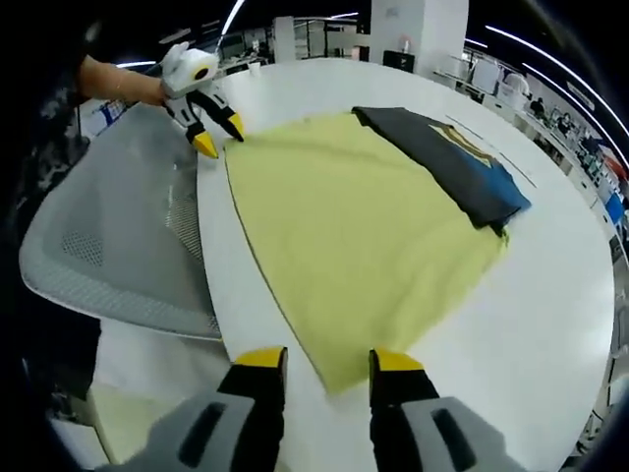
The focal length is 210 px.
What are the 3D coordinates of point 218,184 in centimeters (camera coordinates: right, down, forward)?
(-13.0, -8.4, 22.2)

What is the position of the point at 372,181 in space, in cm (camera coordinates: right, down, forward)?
(5.3, -7.7, 21.2)

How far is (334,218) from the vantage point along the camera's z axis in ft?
0.606

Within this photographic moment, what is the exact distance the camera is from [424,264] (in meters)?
0.158

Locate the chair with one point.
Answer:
[109,246]

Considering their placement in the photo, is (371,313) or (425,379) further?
(371,313)

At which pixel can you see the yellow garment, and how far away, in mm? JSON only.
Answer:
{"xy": [354, 225], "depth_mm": 180}

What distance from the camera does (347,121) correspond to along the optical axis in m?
0.293

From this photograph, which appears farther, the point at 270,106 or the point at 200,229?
the point at 270,106

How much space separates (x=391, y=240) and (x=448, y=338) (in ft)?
0.311

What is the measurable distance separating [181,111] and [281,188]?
205 mm

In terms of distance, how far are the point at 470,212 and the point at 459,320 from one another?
0.127m

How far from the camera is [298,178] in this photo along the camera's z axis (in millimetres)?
216

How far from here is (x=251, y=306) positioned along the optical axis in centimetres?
14.5

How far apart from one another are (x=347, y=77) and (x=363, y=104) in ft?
1.257

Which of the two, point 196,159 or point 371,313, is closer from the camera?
point 371,313

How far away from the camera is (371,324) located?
0.134 metres

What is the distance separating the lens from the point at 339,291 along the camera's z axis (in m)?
0.148

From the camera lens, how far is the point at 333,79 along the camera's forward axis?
1.742 feet
